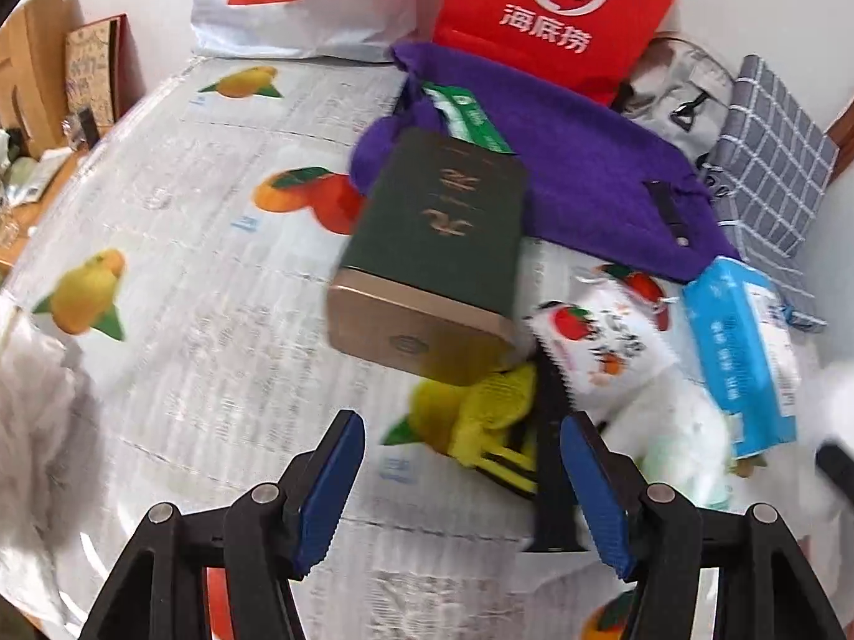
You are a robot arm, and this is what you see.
**Question:** In the image, to move the white snack packet located at column 600, row 341 to the dark green box located at column 438, row 242, is the direction down or up?
**Answer:** up

**Question:** Toward the yellow cloth located at column 475, row 410 in the image: is the dark green box located at column 438, row 242 moved up or down?
**Answer:** down

**Question:** Is the gripper opening of 2 inches too narrow to fit around the dark green box located at column 438, row 242? (Y/N)
**Answer:** Y

